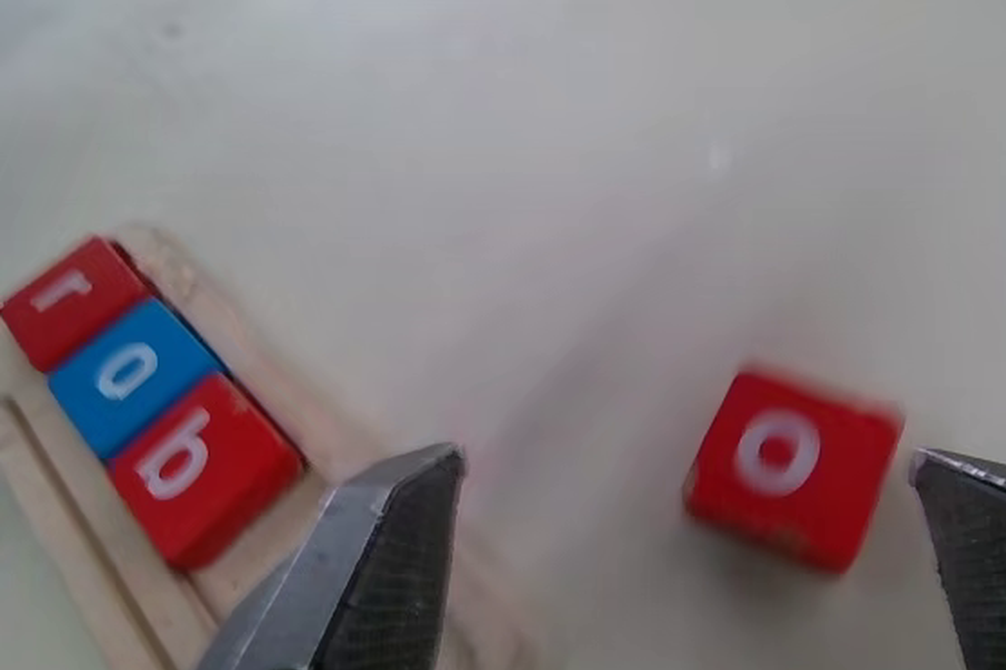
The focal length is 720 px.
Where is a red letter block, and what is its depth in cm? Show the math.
Location: (789, 466)
Opposite edges: (709, 433), (878, 497)
Apparent size = sqrt((878 - 709)^2 + (497 - 433)^2) = 181 px
Actual size: about 3.0 cm
Depth = focal length * actual size / apparent size = 720 * 3.0 / 181 = 11.9 cm
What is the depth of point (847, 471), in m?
0.120
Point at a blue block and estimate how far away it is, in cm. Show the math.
Location: (147, 361)
Opposite edges: (73, 423), (187, 328)
Apparent size = sqrt((187 - 73)^2 + (423 - 328)^2) = 148 px
Actual size: about 3.2 cm
Depth = focal length * actual size / apparent size = 720 * 3.2 / 148 = 15.6 cm
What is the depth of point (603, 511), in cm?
13.8
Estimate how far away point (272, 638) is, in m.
0.060
